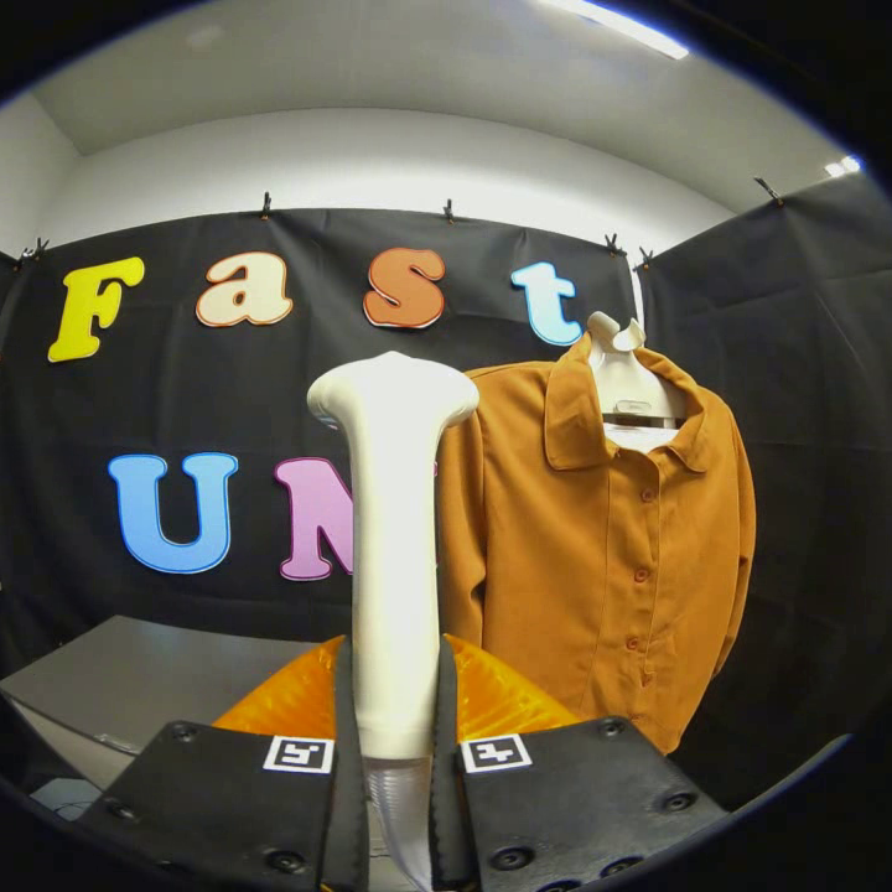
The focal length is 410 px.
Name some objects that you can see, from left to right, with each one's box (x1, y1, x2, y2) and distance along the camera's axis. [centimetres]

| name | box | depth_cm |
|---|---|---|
| blue letter U | [108, 452, 238, 574] | 78.9 |
| beige letter A | [196, 251, 292, 327] | 86.7 |
| pink letter N | [275, 457, 353, 581] | 88.4 |
| brown letter S | [364, 248, 445, 328] | 94.9 |
| brown button-up shirt | [436, 336, 754, 753] | 37.9 |
| white clothes hanger | [587, 312, 686, 451] | 39.8 |

